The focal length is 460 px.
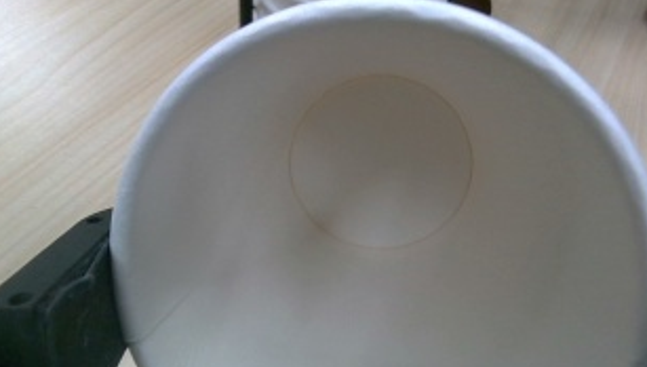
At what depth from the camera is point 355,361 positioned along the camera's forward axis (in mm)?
85

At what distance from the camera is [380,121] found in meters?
0.09

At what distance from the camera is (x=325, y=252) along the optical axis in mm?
101

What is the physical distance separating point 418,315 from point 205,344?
41 millimetres

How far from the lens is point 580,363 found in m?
0.07

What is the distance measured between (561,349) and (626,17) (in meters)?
0.37

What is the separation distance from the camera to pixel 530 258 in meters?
0.08

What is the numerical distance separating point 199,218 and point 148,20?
22.9 cm

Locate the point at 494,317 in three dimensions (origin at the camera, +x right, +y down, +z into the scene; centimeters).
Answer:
(3.0, 2.4, 8.1)

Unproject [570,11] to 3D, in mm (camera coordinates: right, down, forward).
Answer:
(178, -124, 341)

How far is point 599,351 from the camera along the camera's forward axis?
0.213 ft

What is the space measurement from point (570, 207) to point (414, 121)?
3.4cm

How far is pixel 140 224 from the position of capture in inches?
2.65

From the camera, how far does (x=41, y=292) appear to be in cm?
5.5

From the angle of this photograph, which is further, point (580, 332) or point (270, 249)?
point (270, 249)

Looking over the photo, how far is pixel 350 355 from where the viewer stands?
0.09 m

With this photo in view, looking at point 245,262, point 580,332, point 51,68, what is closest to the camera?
point 580,332

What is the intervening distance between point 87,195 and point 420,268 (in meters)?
0.16

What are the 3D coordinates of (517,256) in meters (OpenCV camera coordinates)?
(0.034, 0.013, 0.081)

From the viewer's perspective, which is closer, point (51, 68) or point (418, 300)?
point (418, 300)

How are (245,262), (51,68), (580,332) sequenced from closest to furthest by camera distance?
(580,332)
(245,262)
(51,68)
